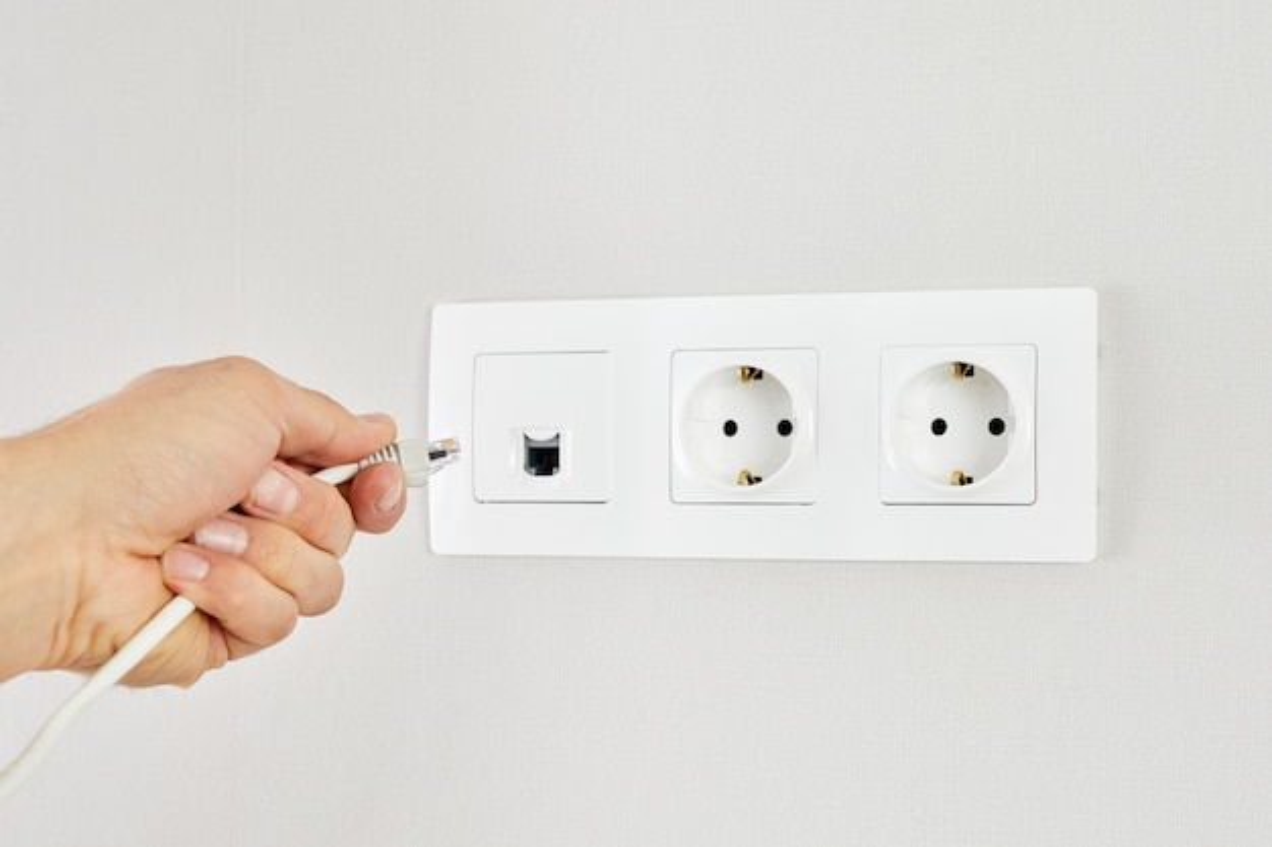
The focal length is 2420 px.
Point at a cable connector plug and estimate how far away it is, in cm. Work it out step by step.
Position in the image: (403, 455)
Opposite edges: (313, 476), (458, 451)
Span in pixels = √((458 − 313)² + (476 − 451)²) = 147 px
True span ≈ 4.4 cm
Depth = focal length × true span / span in pixels = 2420 × 4.4 / 147 = 72.4 cm
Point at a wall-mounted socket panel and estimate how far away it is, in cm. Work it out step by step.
Position in the image: (771, 429)
Opposite edges: (429, 429), (1094, 423)
Span in pixels = √((1094 − 429)² + (429 − 423)²) = 665 px
True span ≈ 20.4 cm
Depth = focal length × true span / span in pixels = 2420 × 20.4 / 665 = 74.2 cm
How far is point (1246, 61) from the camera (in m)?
0.723
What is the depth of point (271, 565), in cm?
69.5
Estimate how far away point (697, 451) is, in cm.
75.0
